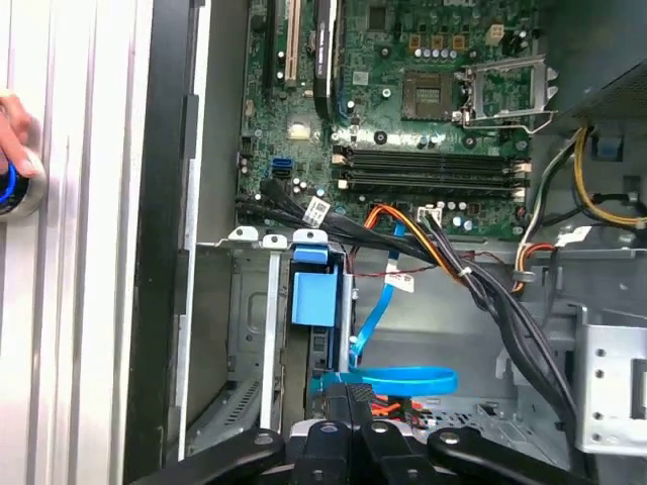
1. Less than 40 cm from the camera: is that where point (594,458) is?
1: No
2: Yes
2: Yes
2. Less than 20 cm from the camera: is that where point (100,385) is?
1: No
2: Yes
1: No
3. Less than 20 cm from the camera: is that where point (43,316) is?
1: No
2: Yes
1: No
4. Less than 20 cm from the camera: is that where point (116,164) is?
1: Yes
2: No
2: No
